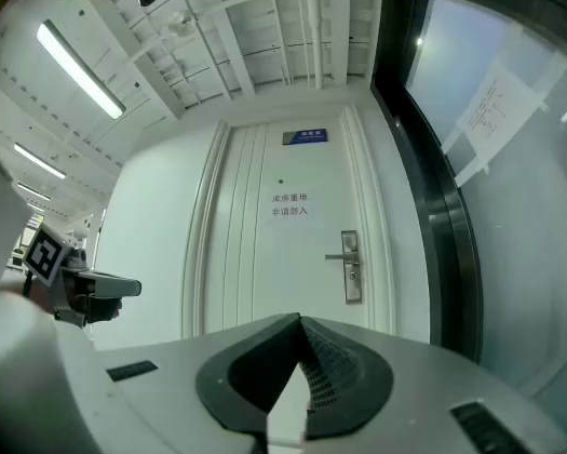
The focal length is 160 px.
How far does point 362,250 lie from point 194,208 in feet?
3.117

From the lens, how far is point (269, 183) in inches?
36.38

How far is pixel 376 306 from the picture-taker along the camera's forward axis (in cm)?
56.4

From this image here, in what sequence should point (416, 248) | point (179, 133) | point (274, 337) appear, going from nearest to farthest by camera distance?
point (274, 337), point (416, 248), point (179, 133)

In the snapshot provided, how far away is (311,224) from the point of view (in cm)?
79.1

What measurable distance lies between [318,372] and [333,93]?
155.3 cm

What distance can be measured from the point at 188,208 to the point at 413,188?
128.6 cm

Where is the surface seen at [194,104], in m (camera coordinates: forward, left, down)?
(1.473, 1.001, -1.331)

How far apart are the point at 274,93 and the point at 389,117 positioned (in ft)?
3.103

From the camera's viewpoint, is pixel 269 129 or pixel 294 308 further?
pixel 269 129

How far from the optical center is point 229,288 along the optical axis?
786 mm

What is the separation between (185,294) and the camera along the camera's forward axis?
0.781 metres

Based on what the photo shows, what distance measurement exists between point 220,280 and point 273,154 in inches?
31.45

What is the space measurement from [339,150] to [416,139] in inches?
18.19

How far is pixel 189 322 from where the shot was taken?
2.417ft

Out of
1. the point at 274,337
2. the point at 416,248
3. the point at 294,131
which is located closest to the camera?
the point at 274,337

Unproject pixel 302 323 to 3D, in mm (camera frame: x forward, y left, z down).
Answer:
(91, -11, 60)

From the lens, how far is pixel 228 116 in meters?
1.201

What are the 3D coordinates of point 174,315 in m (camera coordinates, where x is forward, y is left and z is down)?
(0.766, 0.620, 0.476)

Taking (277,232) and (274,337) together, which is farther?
(277,232)

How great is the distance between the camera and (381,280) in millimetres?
585

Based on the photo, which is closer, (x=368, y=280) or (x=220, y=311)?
(x=368, y=280)

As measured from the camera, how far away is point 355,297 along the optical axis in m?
0.628
